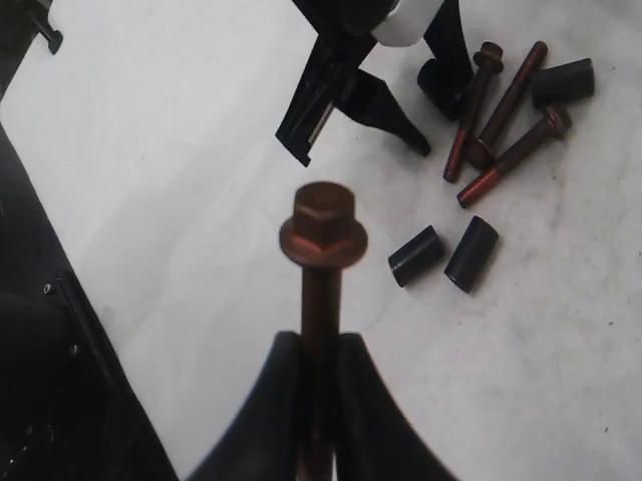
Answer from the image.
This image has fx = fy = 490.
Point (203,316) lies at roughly 15.2 in from the camera.
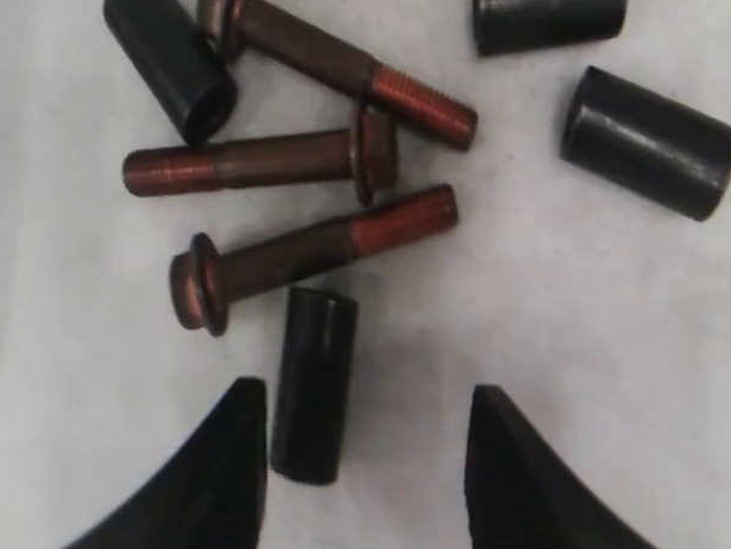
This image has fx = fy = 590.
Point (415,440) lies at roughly 6.0 in from the camera.
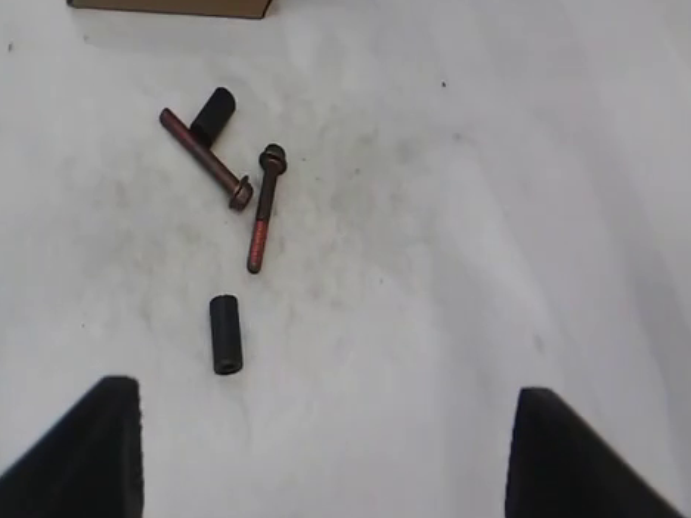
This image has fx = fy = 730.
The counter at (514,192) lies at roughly 20.6 in from the camera.
